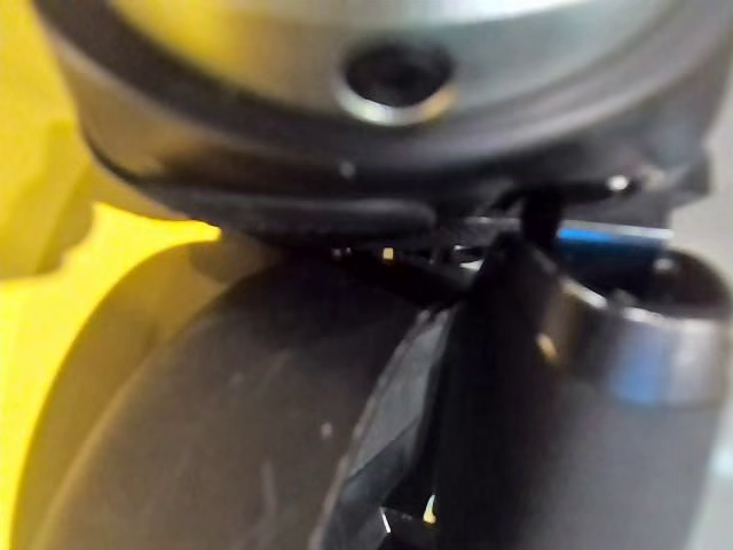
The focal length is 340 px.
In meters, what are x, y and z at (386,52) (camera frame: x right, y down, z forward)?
(0.001, -0.029, 0.041)

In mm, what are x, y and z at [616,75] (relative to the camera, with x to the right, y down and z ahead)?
(30, -28, 43)

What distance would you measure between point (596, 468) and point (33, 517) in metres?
0.113

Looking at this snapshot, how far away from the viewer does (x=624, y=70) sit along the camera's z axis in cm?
4.3

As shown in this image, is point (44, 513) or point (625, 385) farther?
point (44, 513)

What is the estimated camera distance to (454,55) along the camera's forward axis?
41 millimetres

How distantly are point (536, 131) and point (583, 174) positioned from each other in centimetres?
1.3

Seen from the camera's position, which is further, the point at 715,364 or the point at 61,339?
the point at 61,339

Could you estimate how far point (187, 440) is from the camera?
0.187 feet

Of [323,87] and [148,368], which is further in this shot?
[148,368]

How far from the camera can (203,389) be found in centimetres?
6.2

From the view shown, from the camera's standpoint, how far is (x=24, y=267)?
6.7cm

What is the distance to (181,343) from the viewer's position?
0.224 feet

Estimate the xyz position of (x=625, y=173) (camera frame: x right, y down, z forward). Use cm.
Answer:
(3.8, -1.9, 5.3)

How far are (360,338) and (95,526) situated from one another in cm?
5.1

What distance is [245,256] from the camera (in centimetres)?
7.6

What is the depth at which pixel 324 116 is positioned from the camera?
4.7cm

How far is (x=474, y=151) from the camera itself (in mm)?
47

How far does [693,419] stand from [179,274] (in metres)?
0.093

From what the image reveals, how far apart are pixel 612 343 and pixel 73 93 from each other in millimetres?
80
